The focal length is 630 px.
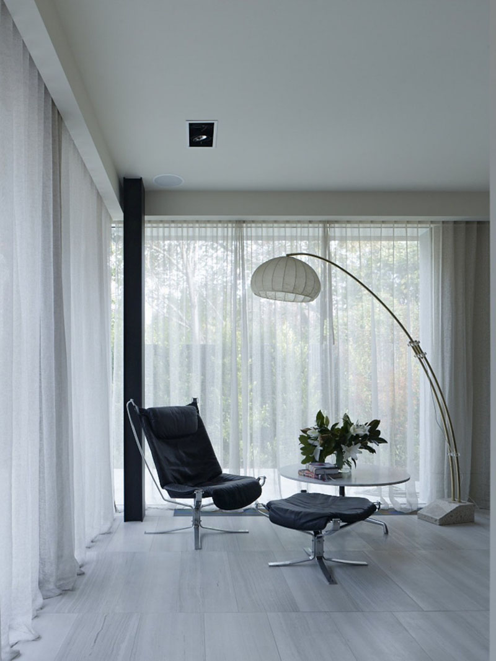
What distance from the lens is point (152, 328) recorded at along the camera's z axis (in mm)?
5691

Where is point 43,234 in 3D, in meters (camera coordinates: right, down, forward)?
(-1.04, -0.49, 3.23)

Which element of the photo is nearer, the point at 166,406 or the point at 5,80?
the point at 5,80

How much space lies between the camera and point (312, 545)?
3.97 meters

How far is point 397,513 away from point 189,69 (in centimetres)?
398

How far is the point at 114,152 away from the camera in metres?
4.62

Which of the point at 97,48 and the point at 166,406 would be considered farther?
the point at 166,406

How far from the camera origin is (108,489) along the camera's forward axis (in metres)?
4.85

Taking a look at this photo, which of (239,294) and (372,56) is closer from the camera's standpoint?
(372,56)

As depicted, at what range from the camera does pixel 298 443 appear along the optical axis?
573cm

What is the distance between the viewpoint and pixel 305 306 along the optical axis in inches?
228

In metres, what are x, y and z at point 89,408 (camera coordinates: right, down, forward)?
(-1.08, 0.53, 4.35)

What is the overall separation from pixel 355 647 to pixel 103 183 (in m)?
3.38

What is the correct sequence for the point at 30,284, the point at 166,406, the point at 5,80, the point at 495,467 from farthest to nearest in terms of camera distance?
the point at 166,406 > the point at 30,284 > the point at 5,80 > the point at 495,467

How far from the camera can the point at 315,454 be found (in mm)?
4578

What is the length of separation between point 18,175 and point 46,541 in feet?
5.97

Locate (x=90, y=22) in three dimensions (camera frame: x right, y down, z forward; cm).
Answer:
(-70, -137, 283)

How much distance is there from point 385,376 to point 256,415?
123cm

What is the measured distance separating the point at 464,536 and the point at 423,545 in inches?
17.2

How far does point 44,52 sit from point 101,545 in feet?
10.4

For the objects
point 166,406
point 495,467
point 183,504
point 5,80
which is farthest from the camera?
point 166,406

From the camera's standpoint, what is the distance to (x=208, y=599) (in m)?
3.36

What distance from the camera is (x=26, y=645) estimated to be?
2.73 meters
